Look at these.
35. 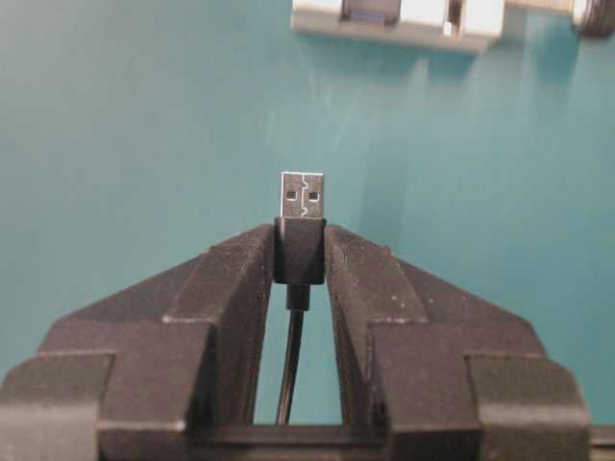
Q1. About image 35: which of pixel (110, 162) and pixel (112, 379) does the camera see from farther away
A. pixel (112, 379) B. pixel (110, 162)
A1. B

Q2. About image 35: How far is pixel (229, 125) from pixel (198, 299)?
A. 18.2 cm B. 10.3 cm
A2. B

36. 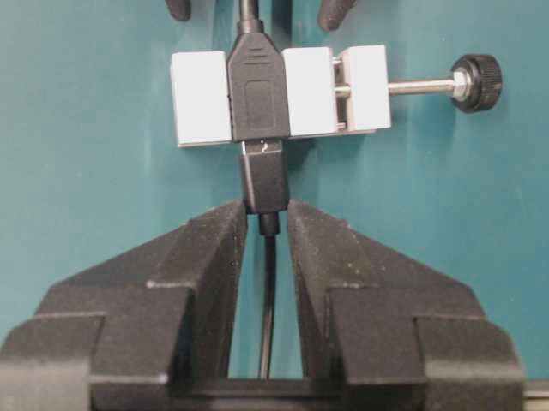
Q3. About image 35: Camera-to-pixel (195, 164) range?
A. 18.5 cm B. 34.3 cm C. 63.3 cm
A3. A

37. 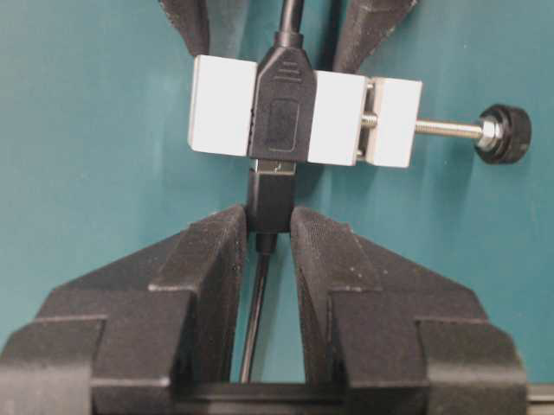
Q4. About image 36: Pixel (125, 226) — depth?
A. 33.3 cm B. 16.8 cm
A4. B

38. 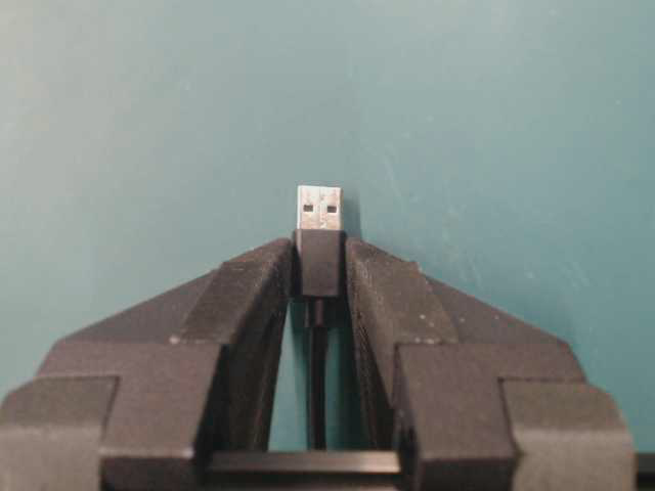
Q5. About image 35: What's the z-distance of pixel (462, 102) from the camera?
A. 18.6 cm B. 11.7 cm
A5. A

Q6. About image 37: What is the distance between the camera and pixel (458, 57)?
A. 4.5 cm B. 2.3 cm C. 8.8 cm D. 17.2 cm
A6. D

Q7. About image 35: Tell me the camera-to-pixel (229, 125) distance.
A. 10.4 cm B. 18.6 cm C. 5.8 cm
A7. B

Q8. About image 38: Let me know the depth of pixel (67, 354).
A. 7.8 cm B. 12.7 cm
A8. A

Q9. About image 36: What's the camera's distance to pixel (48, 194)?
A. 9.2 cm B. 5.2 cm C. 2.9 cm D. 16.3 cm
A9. D

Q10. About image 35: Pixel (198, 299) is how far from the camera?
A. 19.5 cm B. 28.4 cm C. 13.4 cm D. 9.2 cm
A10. D

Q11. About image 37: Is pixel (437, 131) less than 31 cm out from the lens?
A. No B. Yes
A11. B

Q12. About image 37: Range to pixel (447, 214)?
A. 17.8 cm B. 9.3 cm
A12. A

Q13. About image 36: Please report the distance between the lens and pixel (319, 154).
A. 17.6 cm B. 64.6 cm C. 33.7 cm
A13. A

